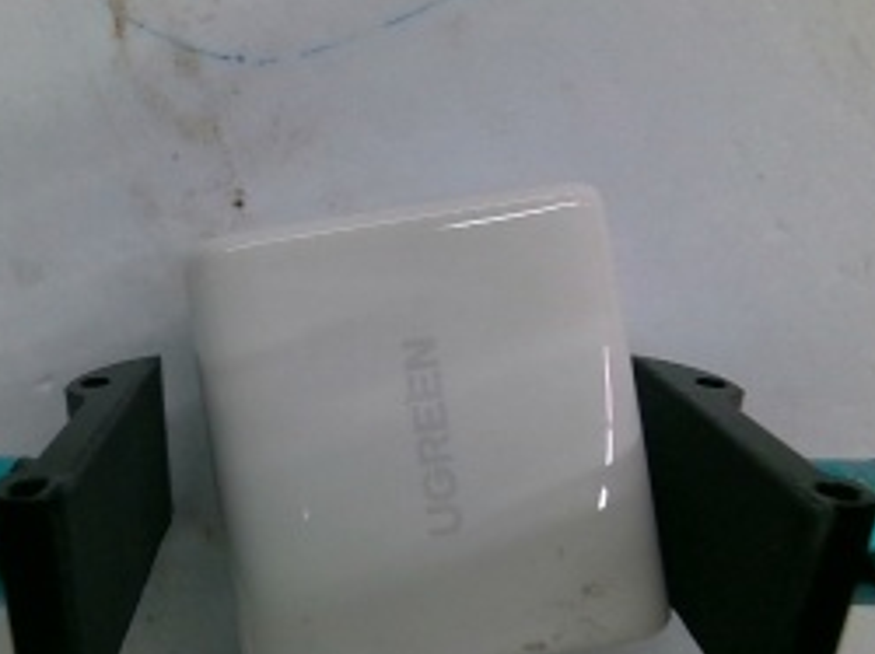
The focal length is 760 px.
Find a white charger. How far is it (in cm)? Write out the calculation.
Position in the image: (414, 351)
Endpoints: (221, 492), (637, 431)
Apparent size = √((637 − 221)² + (492 − 431)²) = 420 px
Actual size ≈ 4.3 cm
Distance = focal length × actual size / apparent size = 760 × 4.3 / 420 = 7.8 cm
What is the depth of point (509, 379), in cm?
8.2
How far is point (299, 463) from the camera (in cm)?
8.2
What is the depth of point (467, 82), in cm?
10.7
